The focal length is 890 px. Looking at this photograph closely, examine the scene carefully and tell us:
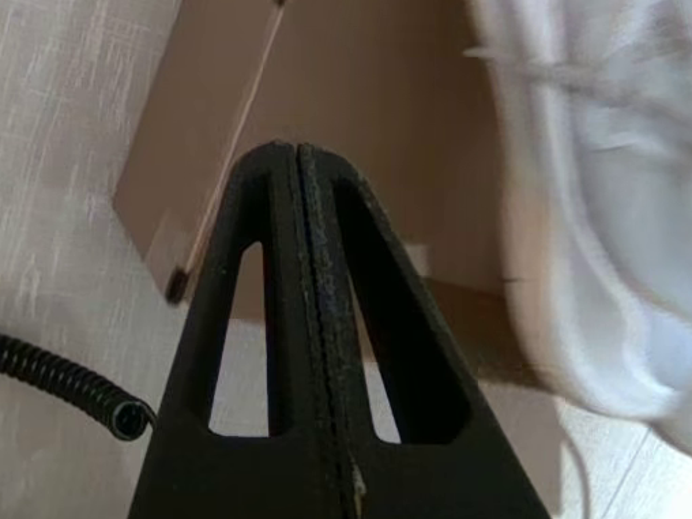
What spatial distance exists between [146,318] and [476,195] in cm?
22.8

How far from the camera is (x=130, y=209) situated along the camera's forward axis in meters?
0.48

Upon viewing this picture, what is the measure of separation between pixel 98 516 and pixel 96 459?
4.6cm

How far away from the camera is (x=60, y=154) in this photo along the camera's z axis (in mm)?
486

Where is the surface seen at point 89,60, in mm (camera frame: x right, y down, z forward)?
(-143, -110, 471)

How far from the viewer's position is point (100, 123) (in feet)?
1.60

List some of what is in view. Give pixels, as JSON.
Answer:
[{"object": "lifted shoes", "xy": [653, 158]}]

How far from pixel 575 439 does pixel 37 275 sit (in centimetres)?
45.7

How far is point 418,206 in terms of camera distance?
22.81 inches

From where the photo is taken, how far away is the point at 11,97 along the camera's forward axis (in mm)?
461

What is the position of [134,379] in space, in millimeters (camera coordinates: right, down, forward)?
(-138, 77, 562)

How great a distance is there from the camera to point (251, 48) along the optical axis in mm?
381

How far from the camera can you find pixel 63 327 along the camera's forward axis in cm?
52.9

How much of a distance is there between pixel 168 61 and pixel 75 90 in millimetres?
55

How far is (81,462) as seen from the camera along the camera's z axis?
1.876ft
